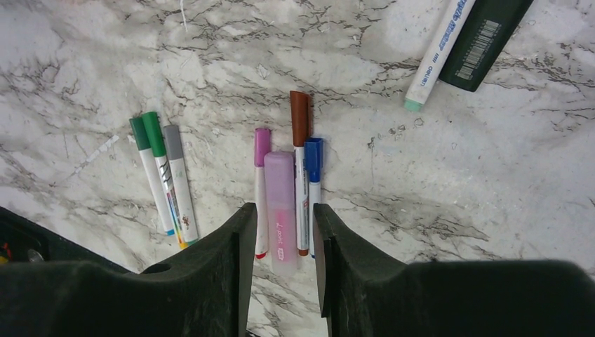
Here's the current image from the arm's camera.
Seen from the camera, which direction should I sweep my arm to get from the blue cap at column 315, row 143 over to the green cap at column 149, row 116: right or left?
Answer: left
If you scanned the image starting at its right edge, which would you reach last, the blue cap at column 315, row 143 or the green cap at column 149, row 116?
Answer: the green cap
